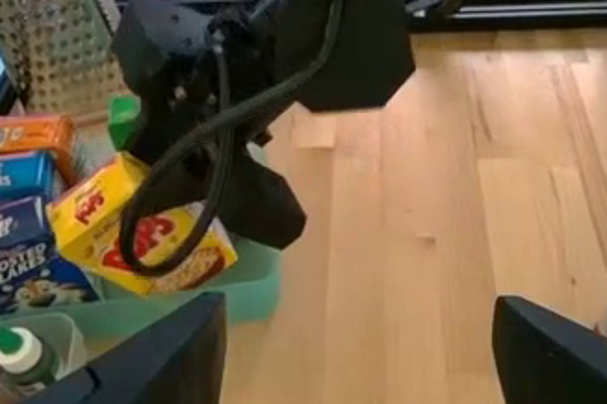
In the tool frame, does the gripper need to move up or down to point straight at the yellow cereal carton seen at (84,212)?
down
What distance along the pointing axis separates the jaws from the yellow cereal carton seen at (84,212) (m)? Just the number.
0.257
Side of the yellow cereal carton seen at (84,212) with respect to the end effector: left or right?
left
